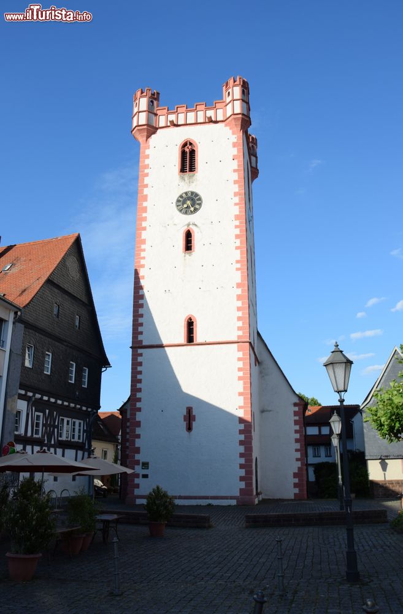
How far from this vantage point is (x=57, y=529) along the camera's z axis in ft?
42.6

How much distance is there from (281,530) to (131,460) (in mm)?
11352

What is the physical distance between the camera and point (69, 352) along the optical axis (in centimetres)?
3117

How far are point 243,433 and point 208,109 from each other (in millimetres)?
18200

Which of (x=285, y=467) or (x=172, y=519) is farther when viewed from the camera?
(x=285, y=467)

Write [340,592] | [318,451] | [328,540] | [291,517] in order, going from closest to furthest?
[340,592] < [328,540] < [291,517] < [318,451]

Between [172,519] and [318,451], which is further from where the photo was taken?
[318,451]

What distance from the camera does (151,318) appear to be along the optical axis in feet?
95.8

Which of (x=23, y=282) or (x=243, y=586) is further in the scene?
(x=23, y=282)

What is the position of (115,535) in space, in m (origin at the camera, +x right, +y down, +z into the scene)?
(-2.33, 6.19, 15.70)

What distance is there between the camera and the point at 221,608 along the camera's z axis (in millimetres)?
8641

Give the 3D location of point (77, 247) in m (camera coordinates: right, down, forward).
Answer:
(-7.14, -3.41, 33.31)

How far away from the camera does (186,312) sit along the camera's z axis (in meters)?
28.9

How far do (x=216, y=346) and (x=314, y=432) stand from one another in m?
32.0

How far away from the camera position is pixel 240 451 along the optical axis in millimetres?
26375

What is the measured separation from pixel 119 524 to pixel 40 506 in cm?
910

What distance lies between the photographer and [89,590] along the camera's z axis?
10000 mm

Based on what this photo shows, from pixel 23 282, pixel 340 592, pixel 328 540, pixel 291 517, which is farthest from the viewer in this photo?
pixel 23 282

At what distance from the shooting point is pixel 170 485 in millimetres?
26609

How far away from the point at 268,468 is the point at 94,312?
44.8ft

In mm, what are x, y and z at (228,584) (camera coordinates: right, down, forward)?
(478, 4912, 10227)

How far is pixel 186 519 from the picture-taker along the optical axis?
61.7ft

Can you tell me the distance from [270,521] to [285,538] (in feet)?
8.99
